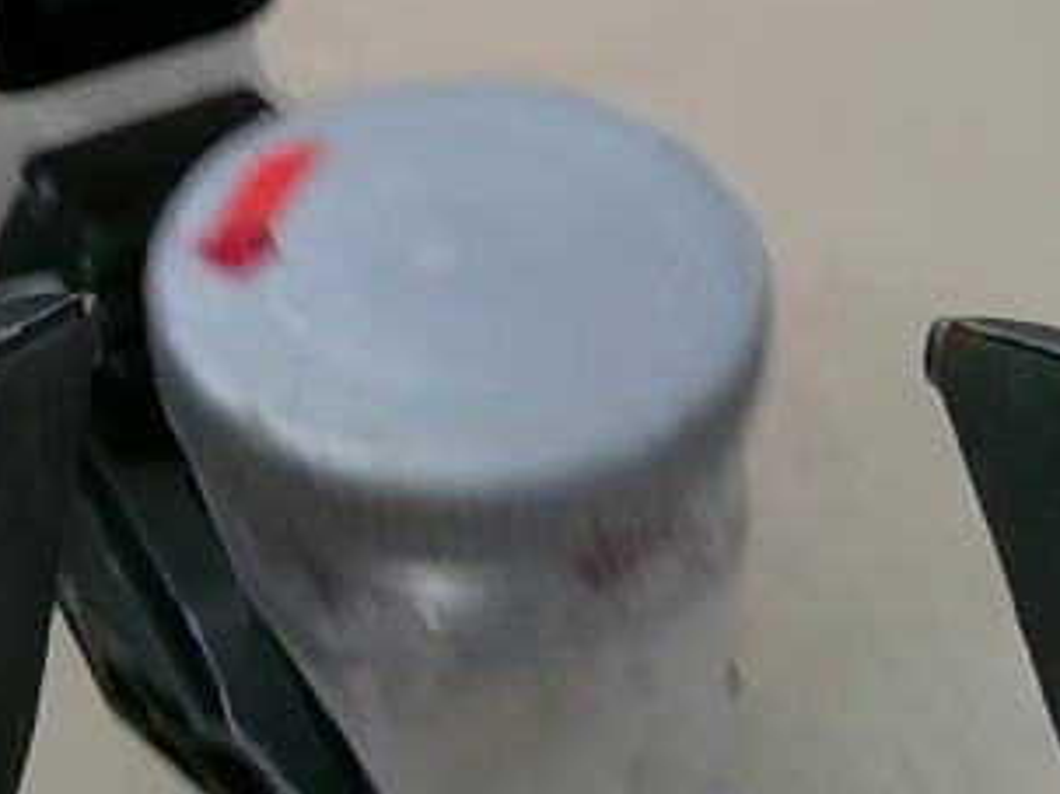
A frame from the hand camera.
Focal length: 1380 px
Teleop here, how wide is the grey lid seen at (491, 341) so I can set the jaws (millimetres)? around 48 millimetres
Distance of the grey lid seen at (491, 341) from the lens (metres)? around 0.104 metres
